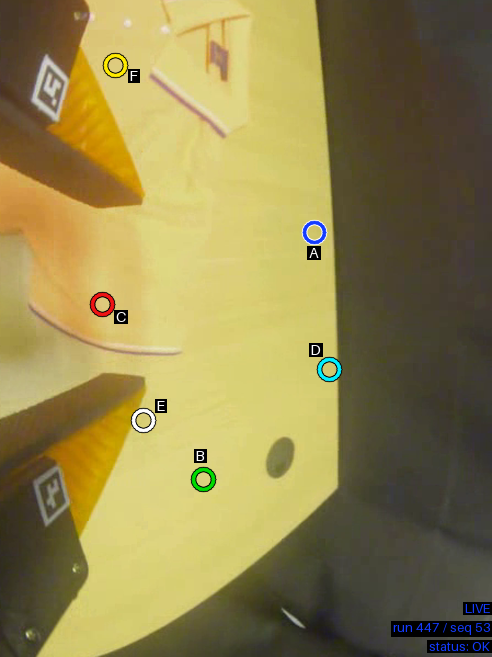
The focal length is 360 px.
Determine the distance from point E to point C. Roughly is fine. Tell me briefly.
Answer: It comes to 11 cm.
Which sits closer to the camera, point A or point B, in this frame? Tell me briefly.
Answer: Going with point B.
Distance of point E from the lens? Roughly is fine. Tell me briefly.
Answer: Depth: 28 cm.
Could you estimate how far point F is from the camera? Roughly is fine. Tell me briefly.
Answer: Roughly 21 cm from the viewpoint.
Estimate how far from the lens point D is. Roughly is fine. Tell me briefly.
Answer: 50 cm or so.
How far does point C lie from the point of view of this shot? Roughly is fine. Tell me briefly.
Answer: It's 25 cm away.
